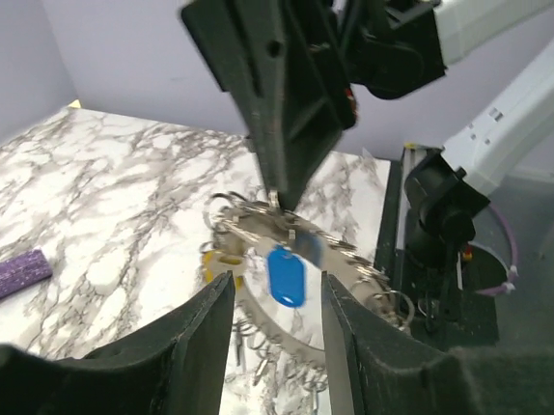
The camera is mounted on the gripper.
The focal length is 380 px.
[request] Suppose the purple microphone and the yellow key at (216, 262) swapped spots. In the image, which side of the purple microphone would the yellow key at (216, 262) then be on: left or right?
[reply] left
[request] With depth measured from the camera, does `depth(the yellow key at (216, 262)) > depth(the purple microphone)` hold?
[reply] no
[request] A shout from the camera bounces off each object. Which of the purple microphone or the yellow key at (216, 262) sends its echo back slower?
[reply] the purple microphone
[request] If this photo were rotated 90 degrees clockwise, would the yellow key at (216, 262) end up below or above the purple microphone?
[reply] below
